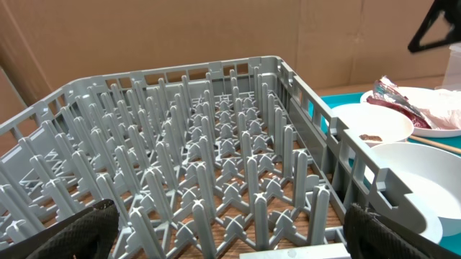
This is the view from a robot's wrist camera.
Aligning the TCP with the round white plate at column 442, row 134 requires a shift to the right.
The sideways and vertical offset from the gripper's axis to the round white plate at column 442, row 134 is 0.338 m to the right and 0.097 m down.
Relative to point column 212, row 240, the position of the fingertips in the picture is higher.
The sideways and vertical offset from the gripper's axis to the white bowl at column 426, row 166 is 0.250 m to the right and 0.100 m down.
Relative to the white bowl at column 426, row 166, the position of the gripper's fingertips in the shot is lower.
